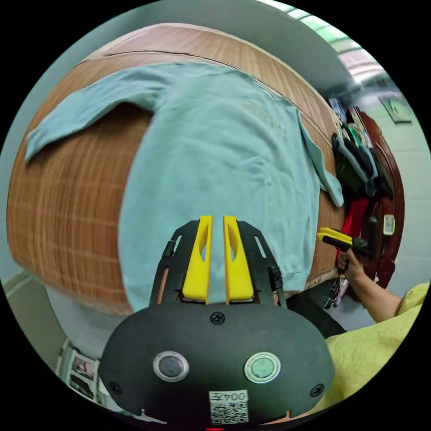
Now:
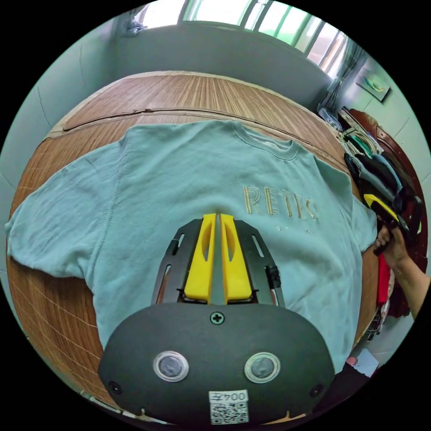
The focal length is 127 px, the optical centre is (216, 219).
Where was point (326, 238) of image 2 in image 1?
[289, 152]
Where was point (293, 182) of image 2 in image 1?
[273, 115]
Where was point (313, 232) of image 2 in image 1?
[279, 142]
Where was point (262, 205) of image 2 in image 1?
[249, 113]
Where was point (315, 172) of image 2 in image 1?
[293, 120]
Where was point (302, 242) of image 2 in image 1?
[270, 139]
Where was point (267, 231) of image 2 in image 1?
[249, 123]
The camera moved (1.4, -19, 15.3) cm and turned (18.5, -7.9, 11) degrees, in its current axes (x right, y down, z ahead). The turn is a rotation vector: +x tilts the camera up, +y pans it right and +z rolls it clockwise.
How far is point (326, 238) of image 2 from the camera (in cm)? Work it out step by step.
Match in image 1: (289, 152)
Lens distortion: too large to triangulate
Depth ≈ 20.9 cm
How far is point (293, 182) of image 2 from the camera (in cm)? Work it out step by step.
Match in image 1: (273, 115)
Lens distortion: too large to triangulate
Depth ≈ 23.2 cm
